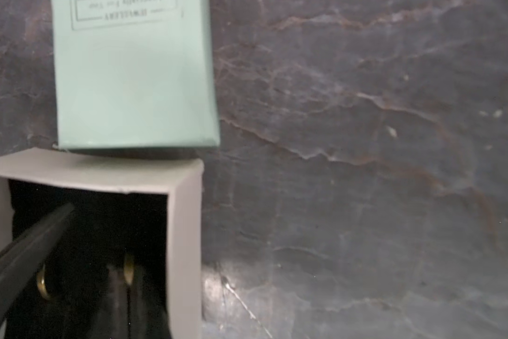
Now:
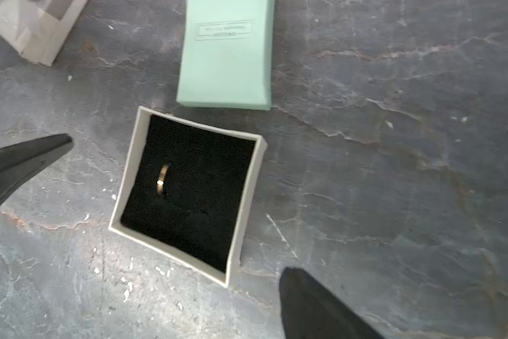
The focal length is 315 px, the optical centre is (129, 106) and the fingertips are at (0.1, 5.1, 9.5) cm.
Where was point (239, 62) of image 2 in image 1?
[159, 69]
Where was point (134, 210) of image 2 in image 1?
[20, 332]
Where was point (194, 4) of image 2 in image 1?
out of view
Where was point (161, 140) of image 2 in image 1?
[38, 206]
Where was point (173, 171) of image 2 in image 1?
[61, 257]
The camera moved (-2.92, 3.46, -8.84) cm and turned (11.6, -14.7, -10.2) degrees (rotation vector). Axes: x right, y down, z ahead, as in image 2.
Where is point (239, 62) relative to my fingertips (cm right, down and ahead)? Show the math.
Match in image 1: (159, 69)
Lens distortion: small
Corrected for the turn = (159, 69) rotated by (-11.6, 14.7, 10.2) degrees = (245, 147)
Disparity in y = 147 − 62 = 85 px
Pixels from centre = 147 − 106 = 41 px
Depth = (focal length × move down − pixels from centre × move ahead) / disparity = (315 × 3.46 − 41 × (-8.84)) / 85 = (1089.9 − (-362.44)) / 85 = 1452.34 / 85 = 17.1 cm
Right of the camera ≈ 6.0 cm
Down from the camera ≈ -2.2 cm
Offset = (right, down, depth) − fingertips = (6.0, -2.2, 17.1) − (0.1, 5.1, 9.5) = (5.9, -7.3, 7.6) cm
Between the fingers? no
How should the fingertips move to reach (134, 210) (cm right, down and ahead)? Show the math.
Match in image 1: (20, 332)
Lens distortion: small
Corrected for the turn = (20, 332) rotated by (-11.6, 14.7, 10.2) degrees = (46, 403)
Disparity in y = 403 − 210 = 193 px
Pixels from centre = 403 − 106 = 297 px
Depth = (focal length × move down − pixels from centre × move ahead) / disparity = (315 × 3.46 − 297 × (-8.84)) / 193 = (1089.9 − (-2625.48)) / 193 = 3715.38 / 193 = 19.3 cm
Right of the camera ≈ 0.3 cm
Down from the camera ≈ 6.0 cm
Offset = (right, down, depth) − fingertips = (0.3, 6.0, 19.3) − (0.1, 5.1, 9.5) = (0.2, 0.9, 9.8) cm
Between the fingers? no
